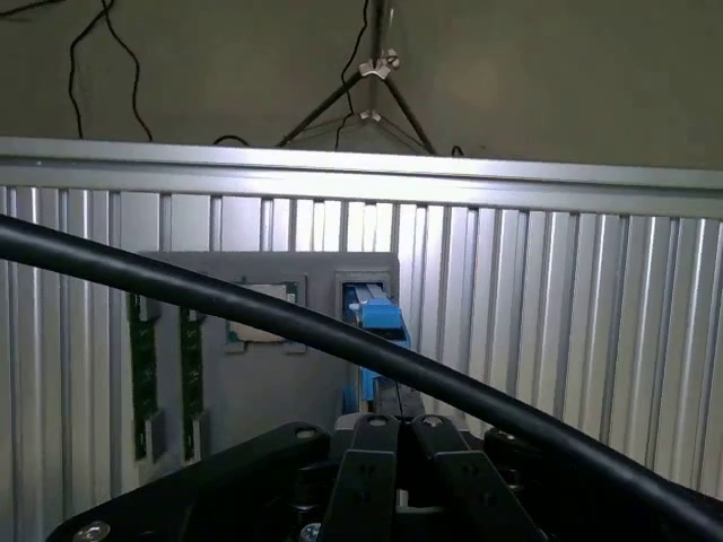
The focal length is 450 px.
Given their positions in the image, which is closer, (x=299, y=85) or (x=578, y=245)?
(x=578, y=245)

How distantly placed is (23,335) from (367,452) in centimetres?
37.4

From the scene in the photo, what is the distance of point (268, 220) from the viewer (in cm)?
34.7

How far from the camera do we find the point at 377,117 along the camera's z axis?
1117 millimetres

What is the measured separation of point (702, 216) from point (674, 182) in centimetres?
3.7

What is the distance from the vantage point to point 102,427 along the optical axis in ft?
1.17

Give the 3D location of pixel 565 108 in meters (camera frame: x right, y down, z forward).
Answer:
(0.560, -0.458, 1.209)

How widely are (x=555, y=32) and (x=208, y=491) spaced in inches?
56.98

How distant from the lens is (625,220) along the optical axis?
352mm

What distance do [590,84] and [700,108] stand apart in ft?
1.04

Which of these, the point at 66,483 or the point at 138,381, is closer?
the point at 138,381

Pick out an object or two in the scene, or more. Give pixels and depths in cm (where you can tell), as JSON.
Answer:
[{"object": "disk", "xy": [375, 317], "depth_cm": 18.4}, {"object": "black cable", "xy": [226, 299]}]

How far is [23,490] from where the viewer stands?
0.36 meters

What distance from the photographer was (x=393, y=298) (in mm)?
345

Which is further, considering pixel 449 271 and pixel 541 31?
pixel 541 31

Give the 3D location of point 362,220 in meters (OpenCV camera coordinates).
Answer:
(0.001, -0.043, 0.347)

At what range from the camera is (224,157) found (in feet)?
1.12

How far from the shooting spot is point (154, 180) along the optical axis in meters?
0.34
